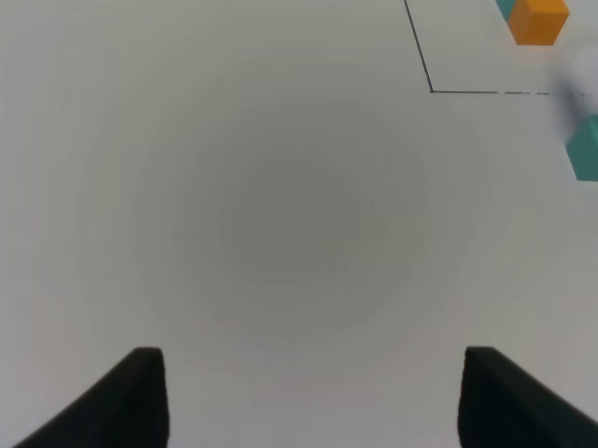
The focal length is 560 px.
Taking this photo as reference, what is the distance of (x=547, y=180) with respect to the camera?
0.41 m

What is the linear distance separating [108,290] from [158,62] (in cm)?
20.8

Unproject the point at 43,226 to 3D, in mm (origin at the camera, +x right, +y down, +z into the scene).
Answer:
(-161, -1, 354)

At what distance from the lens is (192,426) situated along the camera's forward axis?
289 mm

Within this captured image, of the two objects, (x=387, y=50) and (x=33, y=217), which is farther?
(x=387, y=50)

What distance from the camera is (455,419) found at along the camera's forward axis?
301 millimetres

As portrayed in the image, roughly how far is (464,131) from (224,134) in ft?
0.60

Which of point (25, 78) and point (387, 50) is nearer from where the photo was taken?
point (25, 78)

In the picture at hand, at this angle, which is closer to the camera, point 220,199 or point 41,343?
point 41,343

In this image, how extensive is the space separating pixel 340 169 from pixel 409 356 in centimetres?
14.4

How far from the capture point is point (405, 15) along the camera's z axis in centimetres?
51.5

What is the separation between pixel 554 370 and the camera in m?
0.32

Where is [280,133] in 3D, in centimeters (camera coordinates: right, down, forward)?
(-1.7, -7.0, 41.9)

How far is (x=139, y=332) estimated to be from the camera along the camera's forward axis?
1.041 feet

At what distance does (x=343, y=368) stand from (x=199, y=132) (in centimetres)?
20.2

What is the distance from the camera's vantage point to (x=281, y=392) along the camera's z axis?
0.30 metres

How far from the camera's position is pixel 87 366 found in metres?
0.30

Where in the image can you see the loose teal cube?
(586,148)
